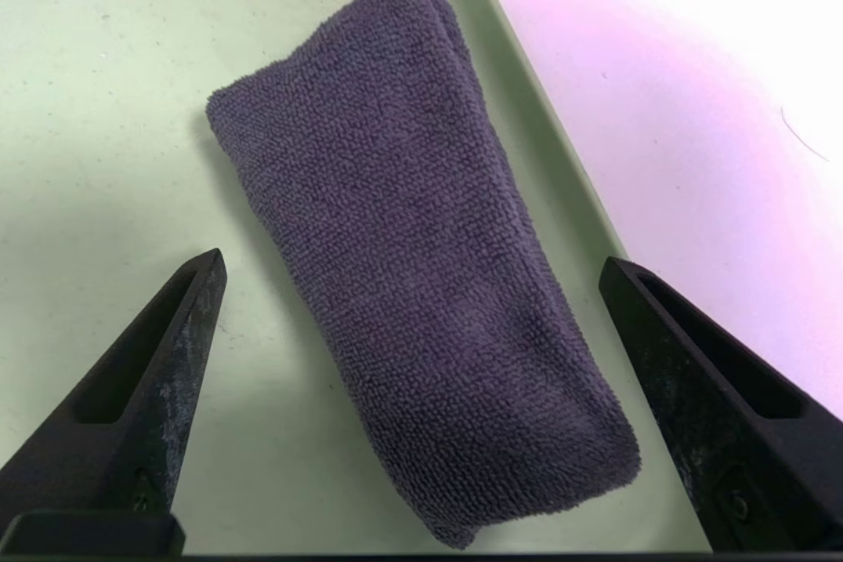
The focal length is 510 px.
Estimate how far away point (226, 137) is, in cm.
12.2
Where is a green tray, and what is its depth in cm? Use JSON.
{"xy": [29, 156], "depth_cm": 13.7}
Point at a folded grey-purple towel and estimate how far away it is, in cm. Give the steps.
Pixel: (421, 299)
Opposite edges: (315, 31), (524, 516)
Span in the image = sqrt((524 - 315)**2 + (516 - 31)**2) = 528 px
Physical span ~ 11.2 cm
Depth = focal length * physical span / span in the image = 510 * 11.2 / 528 = 10.8 cm
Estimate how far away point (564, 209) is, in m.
0.152
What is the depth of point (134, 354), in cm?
8.9
